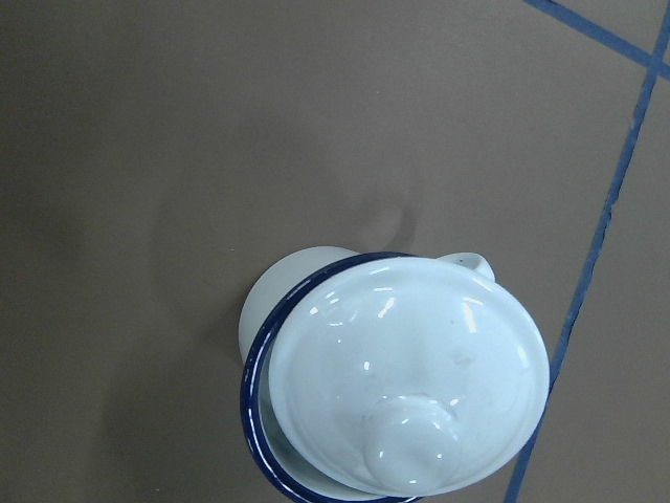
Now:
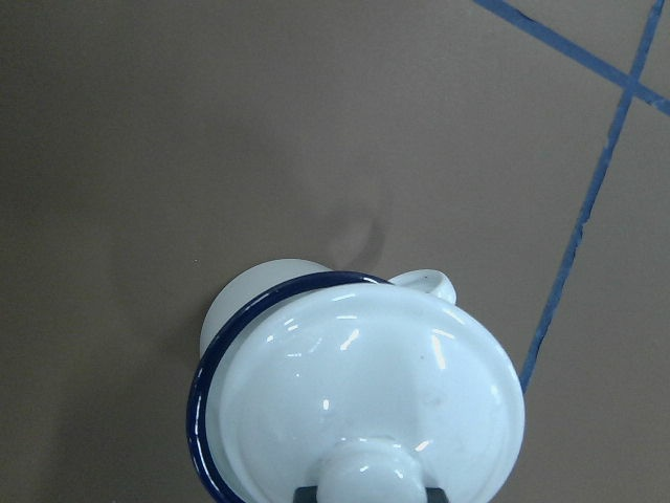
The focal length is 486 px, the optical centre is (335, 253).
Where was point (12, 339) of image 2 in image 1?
[56, 331]
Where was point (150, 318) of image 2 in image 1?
[189, 308]
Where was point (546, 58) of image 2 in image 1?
[570, 40]
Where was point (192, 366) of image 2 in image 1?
[230, 351]
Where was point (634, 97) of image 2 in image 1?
[659, 77]
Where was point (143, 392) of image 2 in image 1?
[185, 382]
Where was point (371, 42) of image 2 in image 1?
[397, 29]
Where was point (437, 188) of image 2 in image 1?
[466, 172]
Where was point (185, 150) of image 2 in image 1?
[220, 141]
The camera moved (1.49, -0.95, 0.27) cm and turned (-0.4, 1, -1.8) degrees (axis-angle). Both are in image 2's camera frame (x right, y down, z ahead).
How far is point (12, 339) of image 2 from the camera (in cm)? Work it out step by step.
Same point in image 1: (56, 331)
Lens distortion: small
With the camera's turn undone = (56, 331) rotated by (0.4, -1, 1.8) degrees = (43, 319)
Parallax in x = 43 − 12 = 31 px
Pixels from centre = 43 − 335 = -292 px
Depth = (focal length × move right − pixels from centre × move ahead) / parallax = (486 × 1.49 − (-292) × 0.27) / 31 = (724.14 − (-78.84)) / 31 = 802.98 / 31 = 25.9 cm
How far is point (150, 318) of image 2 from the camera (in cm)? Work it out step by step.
Same point in image 1: (189, 308)
Lens distortion: small
With the camera's turn undone = (189, 308) rotated by (0.4, -1, 1.8) degrees = (178, 300)
Parallax in x = 178 − 150 = 28 px
Pixels from centre = 178 − 335 = -157 px
Depth = (focal length × move right − pixels from centre × move ahead) / parallax = (486 × 1.49 − (-157) × 0.27) / 28 = (724.14 − (-42.39)) / 28 = 766.53 / 28 = 27.4 cm
